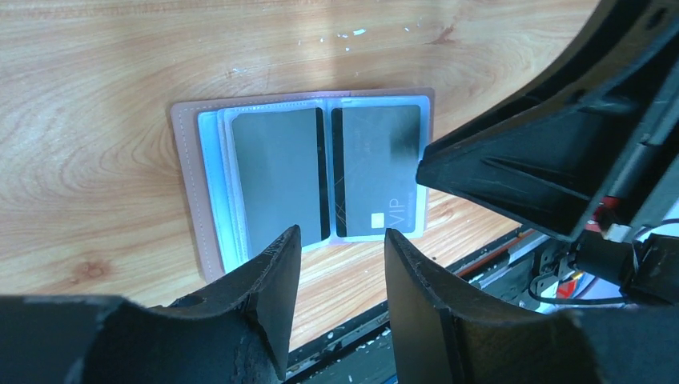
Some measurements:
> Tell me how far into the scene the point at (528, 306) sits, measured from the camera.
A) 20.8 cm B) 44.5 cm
B
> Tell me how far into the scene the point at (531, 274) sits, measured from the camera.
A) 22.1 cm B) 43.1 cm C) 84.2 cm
B
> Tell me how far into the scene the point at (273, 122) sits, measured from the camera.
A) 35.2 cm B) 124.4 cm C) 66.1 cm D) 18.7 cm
D
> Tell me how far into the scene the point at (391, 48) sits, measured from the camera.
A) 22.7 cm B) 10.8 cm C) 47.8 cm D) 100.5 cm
A
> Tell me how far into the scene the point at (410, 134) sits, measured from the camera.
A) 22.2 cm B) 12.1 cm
A
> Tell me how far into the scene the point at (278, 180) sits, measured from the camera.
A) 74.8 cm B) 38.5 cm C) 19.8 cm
C
